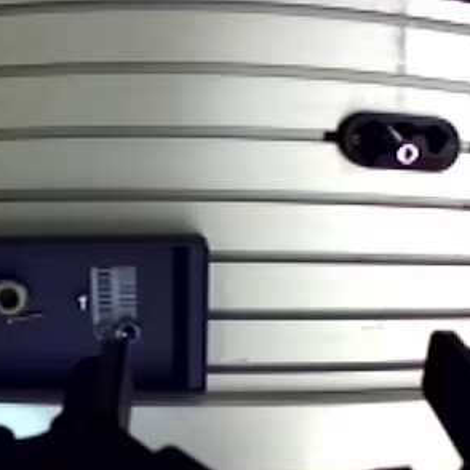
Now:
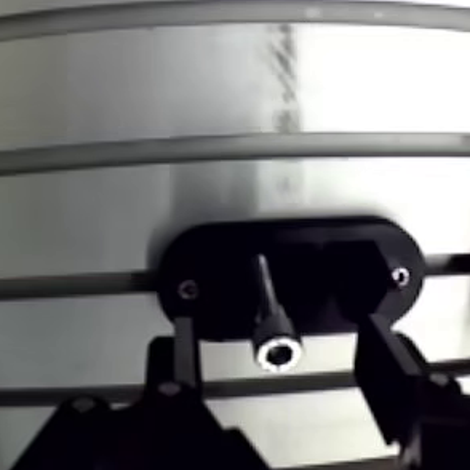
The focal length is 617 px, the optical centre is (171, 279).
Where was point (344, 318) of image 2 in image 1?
[424, 161]
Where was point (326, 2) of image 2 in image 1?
[419, 19]
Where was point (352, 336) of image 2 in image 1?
[427, 175]
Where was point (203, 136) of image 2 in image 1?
[363, 72]
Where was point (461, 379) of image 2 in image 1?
out of view
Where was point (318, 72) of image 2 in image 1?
[415, 49]
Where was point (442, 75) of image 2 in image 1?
[467, 56]
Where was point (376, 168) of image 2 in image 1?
[437, 95]
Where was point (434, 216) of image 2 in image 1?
[464, 121]
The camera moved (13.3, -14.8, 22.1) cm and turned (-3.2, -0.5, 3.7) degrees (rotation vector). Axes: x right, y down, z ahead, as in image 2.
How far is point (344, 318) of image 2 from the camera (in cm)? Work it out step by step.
Match in image 1: (424, 161)
Lens distortion: too large to triangulate
Depth by eye ≈ 22.8 cm
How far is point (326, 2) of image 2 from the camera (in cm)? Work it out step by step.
Match in image 1: (419, 19)
Lens distortion: too large to triangulate
Depth by eye ≈ 20.2 cm
